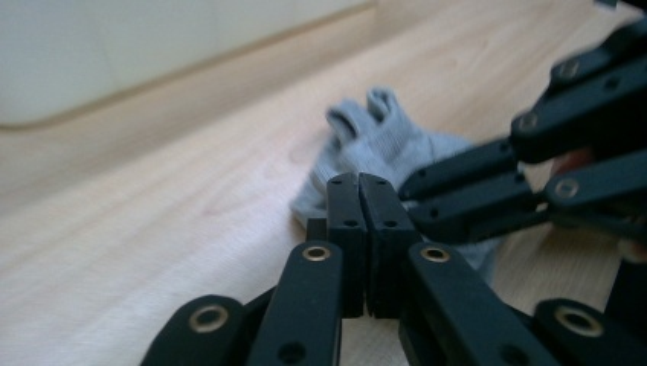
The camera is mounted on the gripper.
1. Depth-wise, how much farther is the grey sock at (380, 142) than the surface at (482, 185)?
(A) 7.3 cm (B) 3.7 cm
B
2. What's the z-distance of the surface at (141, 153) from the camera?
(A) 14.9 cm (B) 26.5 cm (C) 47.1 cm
A
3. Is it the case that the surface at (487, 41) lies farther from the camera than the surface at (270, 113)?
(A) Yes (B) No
A
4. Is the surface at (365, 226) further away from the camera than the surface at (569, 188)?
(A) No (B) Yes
A
